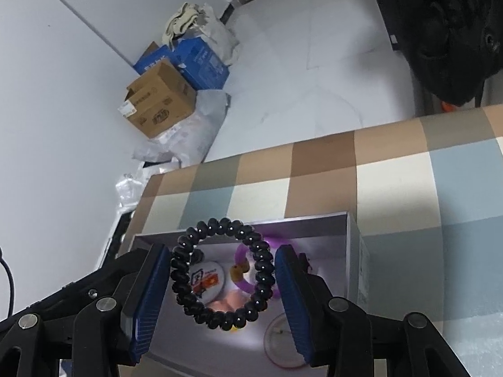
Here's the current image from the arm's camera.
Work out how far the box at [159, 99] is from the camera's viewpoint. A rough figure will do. The depth of the box at [159, 99] is 105 centimeters.
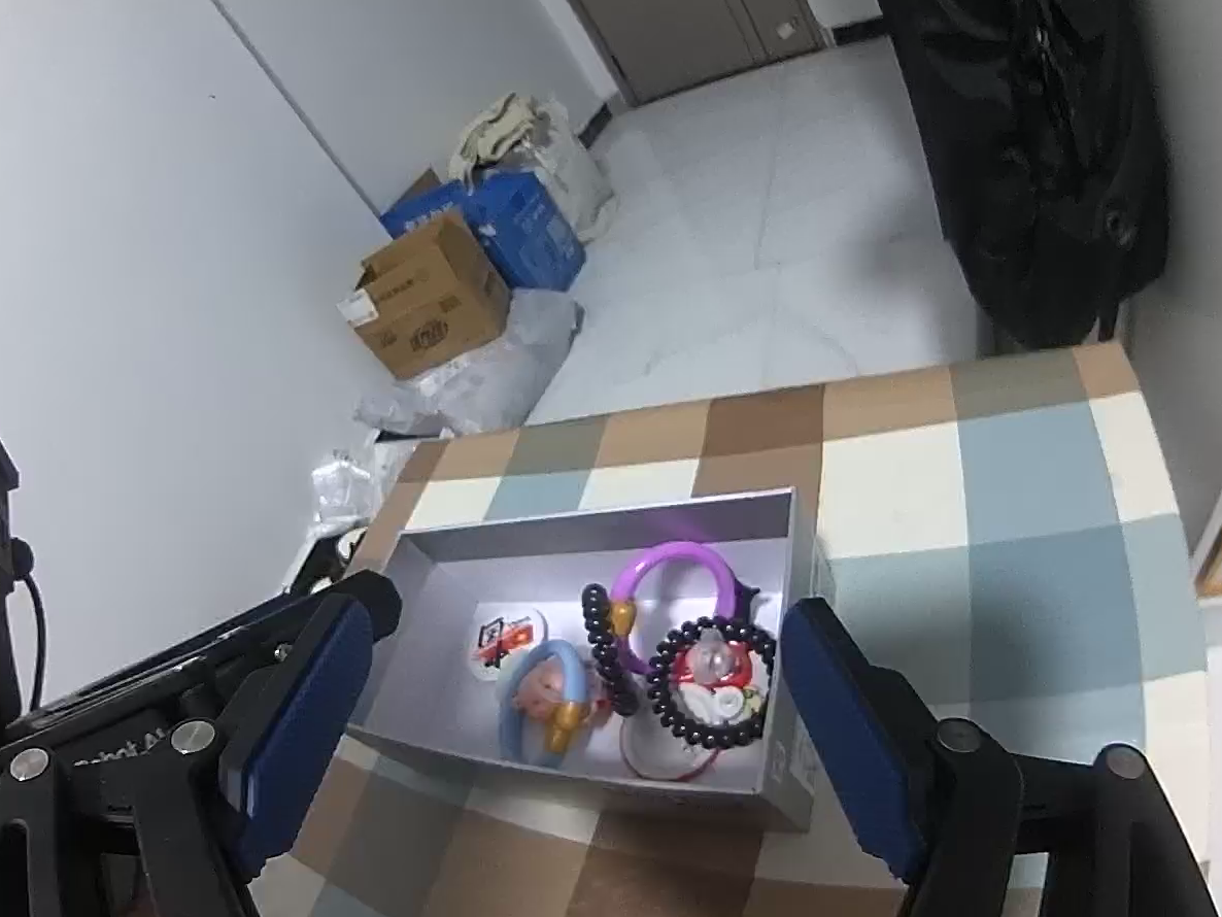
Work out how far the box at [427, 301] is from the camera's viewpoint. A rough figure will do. The depth of the box at [427, 301] is 114 centimeters.
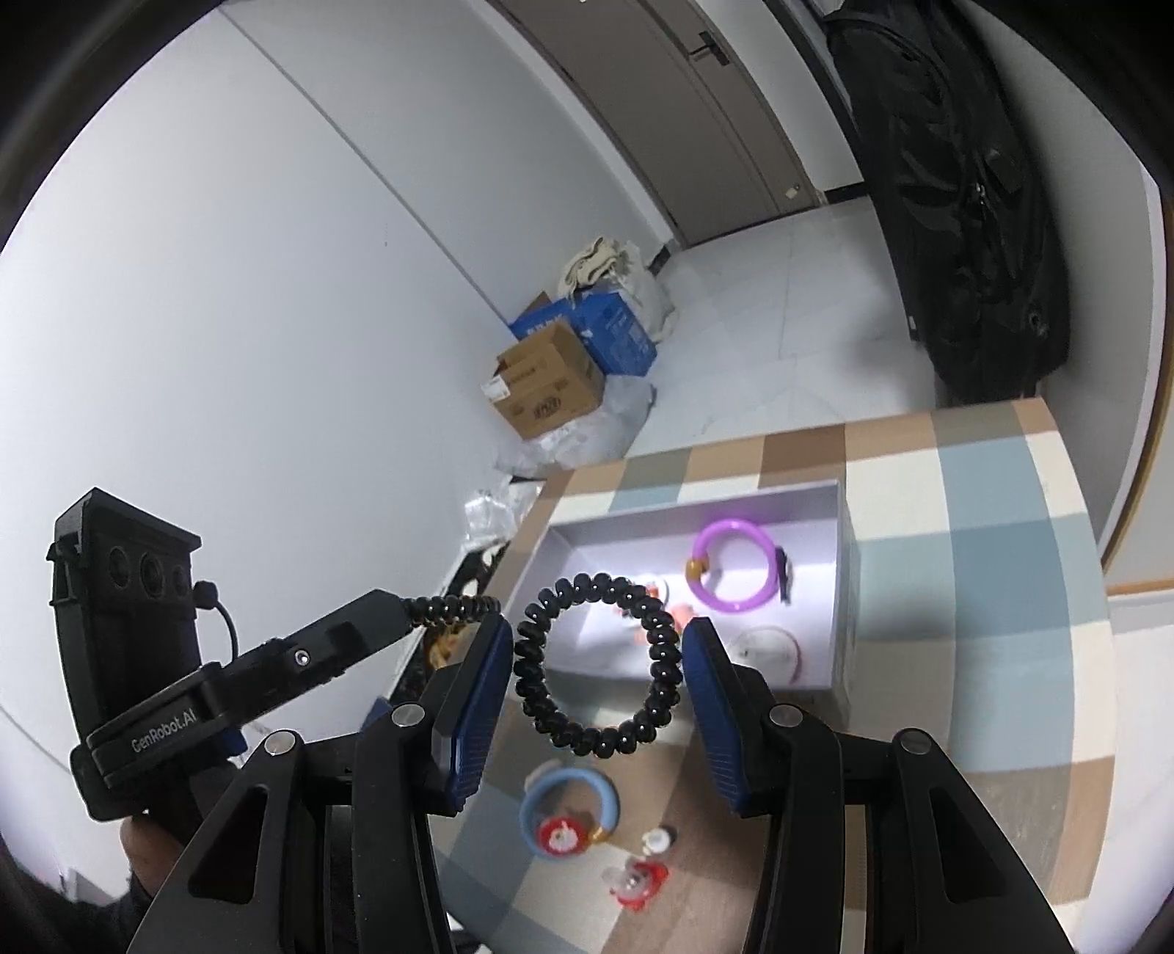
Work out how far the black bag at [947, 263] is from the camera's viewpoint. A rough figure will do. The depth of the black bag at [947, 263] is 26 centimeters.
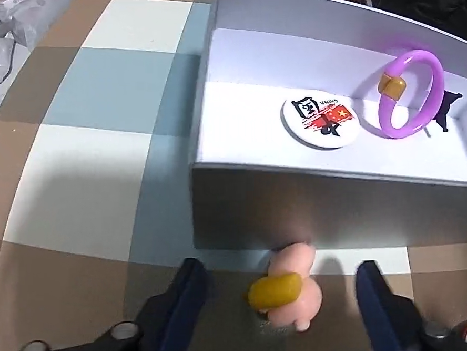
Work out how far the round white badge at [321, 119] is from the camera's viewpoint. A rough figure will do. The depth of the round white badge at [321, 119] is 17 centimeters.
